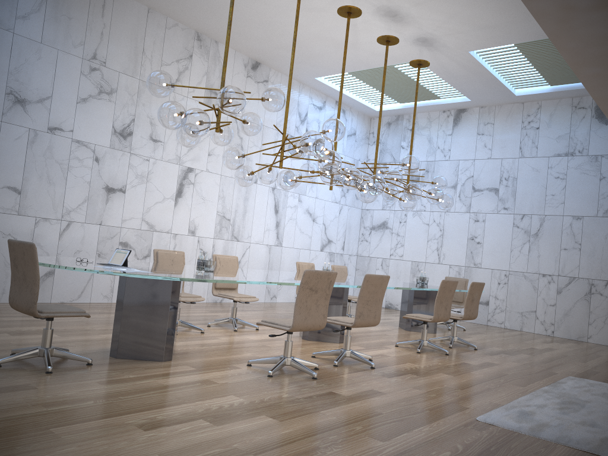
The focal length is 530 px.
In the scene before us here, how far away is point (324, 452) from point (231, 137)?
13.5 feet

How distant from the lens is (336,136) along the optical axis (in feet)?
20.3

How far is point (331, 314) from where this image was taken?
23.0 ft

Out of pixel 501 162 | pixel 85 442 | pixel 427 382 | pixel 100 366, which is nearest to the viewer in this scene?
pixel 85 442

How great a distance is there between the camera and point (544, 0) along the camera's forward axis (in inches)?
103

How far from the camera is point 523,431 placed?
12.6ft

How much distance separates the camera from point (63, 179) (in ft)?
26.1

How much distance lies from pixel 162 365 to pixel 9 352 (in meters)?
1.31

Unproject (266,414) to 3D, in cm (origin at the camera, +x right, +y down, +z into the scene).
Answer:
(-26, 128, 362)

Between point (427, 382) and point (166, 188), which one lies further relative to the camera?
point (166, 188)

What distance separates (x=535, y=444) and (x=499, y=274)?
848 centimetres

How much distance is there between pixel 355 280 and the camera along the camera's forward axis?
24.7 ft

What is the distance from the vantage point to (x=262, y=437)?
10.4ft

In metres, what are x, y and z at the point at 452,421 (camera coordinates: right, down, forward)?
(1.11, 1.45, 3.95)

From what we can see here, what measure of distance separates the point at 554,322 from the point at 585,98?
4652mm

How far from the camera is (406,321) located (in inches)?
362

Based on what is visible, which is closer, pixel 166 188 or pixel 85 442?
pixel 85 442

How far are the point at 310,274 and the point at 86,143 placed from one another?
515cm

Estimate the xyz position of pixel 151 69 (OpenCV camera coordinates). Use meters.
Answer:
(-2.61, -2.70, 9.00)

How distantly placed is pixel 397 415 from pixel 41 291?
5.99 m

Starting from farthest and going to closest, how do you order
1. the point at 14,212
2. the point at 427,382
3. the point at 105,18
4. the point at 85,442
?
the point at 105,18, the point at 14,212, the point at 427,382, the point at 85,442

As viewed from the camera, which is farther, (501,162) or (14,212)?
(501,162)

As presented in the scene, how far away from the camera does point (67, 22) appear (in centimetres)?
787
